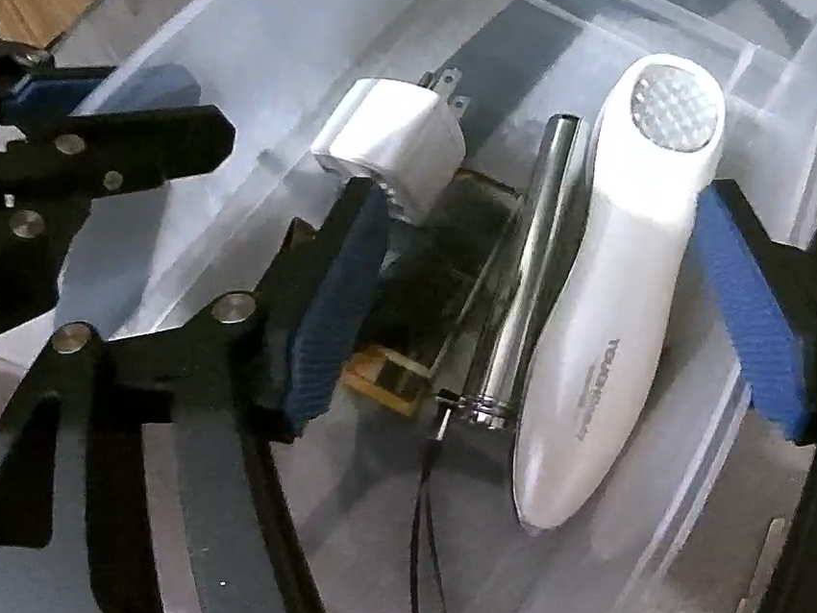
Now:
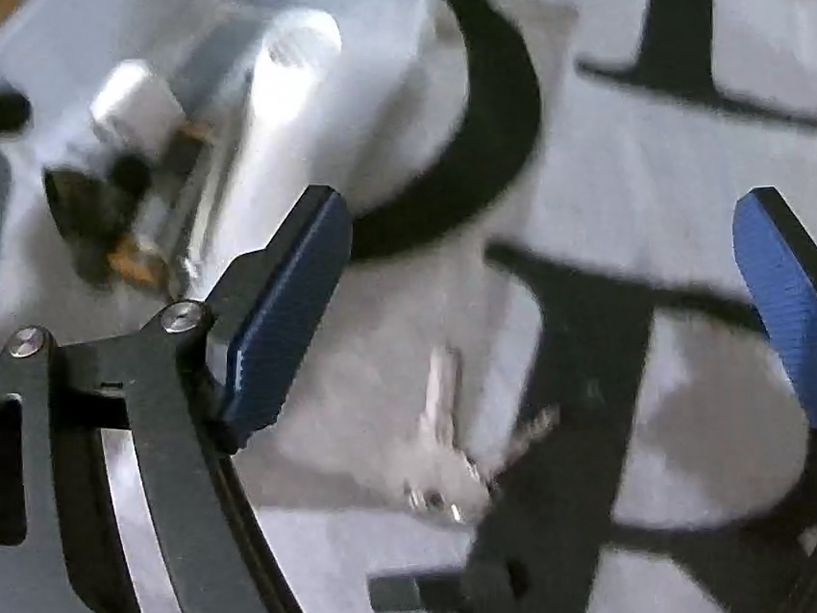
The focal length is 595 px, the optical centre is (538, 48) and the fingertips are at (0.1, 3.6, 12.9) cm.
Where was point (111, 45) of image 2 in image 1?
[343, 11]
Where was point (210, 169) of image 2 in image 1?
[519, 262]
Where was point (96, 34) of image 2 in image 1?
out of view
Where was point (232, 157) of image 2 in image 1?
[565, 255]
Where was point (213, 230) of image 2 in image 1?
[536, 362]
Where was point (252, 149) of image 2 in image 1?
[596, 247]
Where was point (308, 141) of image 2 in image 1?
[682, 254]
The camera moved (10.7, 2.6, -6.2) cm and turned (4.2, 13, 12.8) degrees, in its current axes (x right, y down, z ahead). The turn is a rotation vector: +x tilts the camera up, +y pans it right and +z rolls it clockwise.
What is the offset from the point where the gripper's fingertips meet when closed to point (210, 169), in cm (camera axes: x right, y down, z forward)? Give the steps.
In image 1: (519, 262)
Lens distortion: too large to triangulate
Depth by eye ≈ 21.7 cm
Right of the camera ≈ -13.6 cm
Down from the camera ≈ 5.1 cm
Offset = (right, down, depth) − fingertips = (-13.6, 5.1, 21.7) − (0.1, 3.6, 12.9) = (-13.7, 1.5, 8.8) cm
Between the fingers? no
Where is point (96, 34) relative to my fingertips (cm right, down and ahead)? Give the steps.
In image 1: out of view, so can't triangulate
Depth by eye ≈ 23.7 cm
Right of the camera ≈ -22.1 cm
Down from the camera ≈ -0.7 cm
Offset = (right, down, depth) − fingertips = (-22.1, -0.7, 23.7) − (0.1, 3.6, 12.9) = (-22.2, -4.3, 10.8) cm
Between the fingers? no
